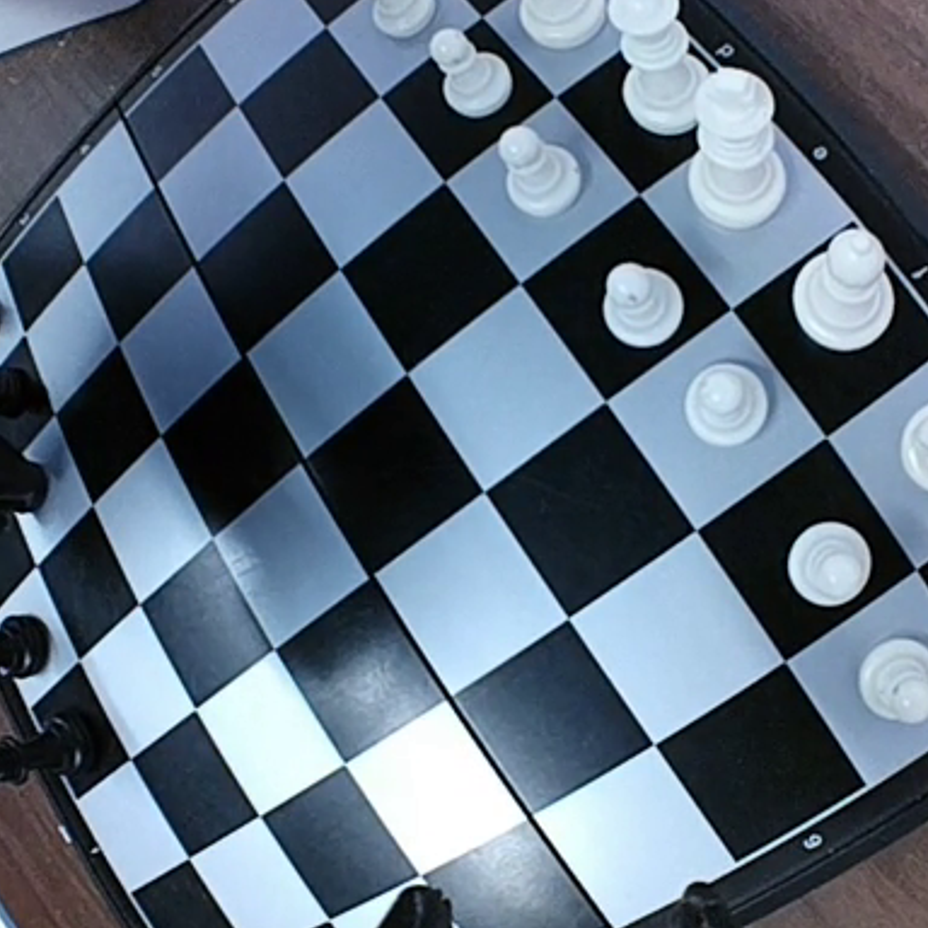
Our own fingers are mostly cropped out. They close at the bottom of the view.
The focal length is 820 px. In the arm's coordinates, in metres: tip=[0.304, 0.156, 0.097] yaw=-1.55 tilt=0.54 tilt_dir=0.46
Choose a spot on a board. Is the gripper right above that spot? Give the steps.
Board: pixel (399, 578)
Going straight down, the gripper lands at: (643, 771)
Gap right in the picture ~ -0.052 m
Gap up in the picture ~ 0.040 m
Picture right, in the arm's axes = (cos(yaw), sin(yaw)) = (cos(-1.55), sin(-1.55)) = (0.021, -1.000)
Picture up, in the arm's axes = (-sin(yaw), cos(yaw)) = (1.000, 0.021)
Move = gap right * picture right + gap up * picture up = -0.052 * (0.021, -1.000) + 0.040 * (1.000, 0.021) = (0.039, 0.053) m
Target = tip + move = (0.304, 0.156) + (0.039, 0.053) = (0.343, 0.209) m
Distance to move = sqrt(0.039**2 + 0.053**2) = 0.066 m
Lined up (within 0.02 m)? 0.066 >= 0.02, so no
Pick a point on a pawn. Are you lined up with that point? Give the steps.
Pawn: pixel (544, 172)
Going straight down, the gripper lands at: (643, 771)
Gap right in the picture ~ -0.015 m
Gap up in the picture ~ 0.122 m
Picture right, in the arm's axes = (cos(yaw), sin(yaw)) = (cos(-1.55), sin(-1.55)) = (0.021, -1.000)
Picture up, in the arm's axes = (-sin(yaw), cos(yaw)) = (1.000, 0.021)
Move = gap right * picture right + gap up * picture up = -0.015 * (0.021, -1.000) + 0.122 * (1.000, 0.021) = (0.122, 0.018) m
Target = tip + move = (0.304, 0.156) + (0.122, 0.018) = (0.426, 0.174) m
Distance to move = sqrt(0.122**2 + 0.018**2) = 0.123 m
Lined up (within 0.02 m)? 0.123 >= 0.02, so no
